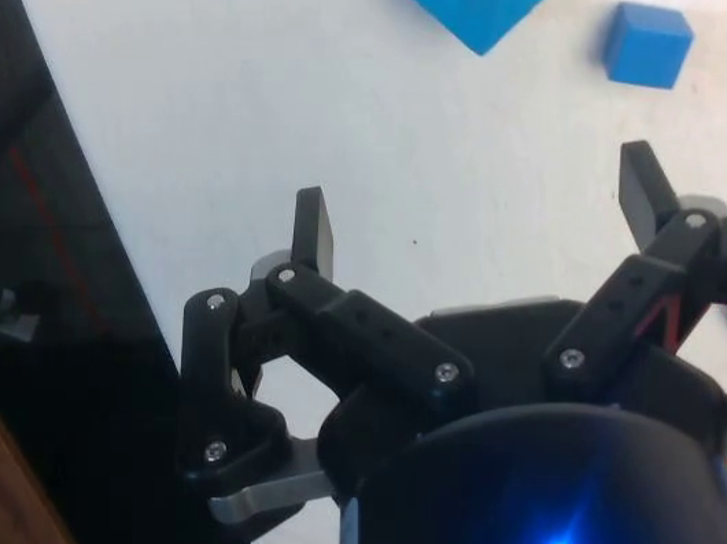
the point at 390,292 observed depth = 52 centimetres.
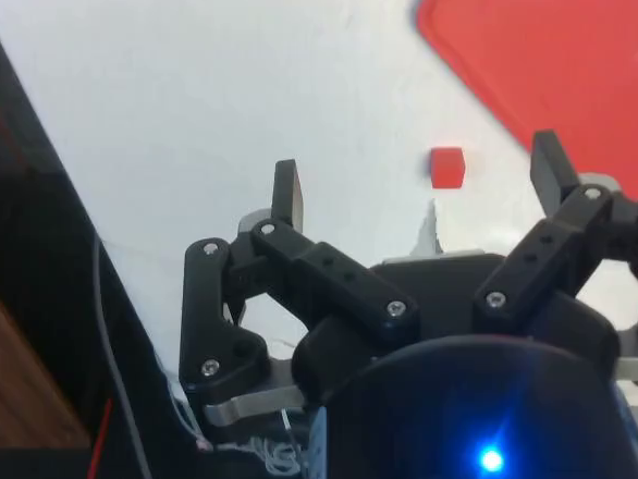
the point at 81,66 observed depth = 60 centimetres.
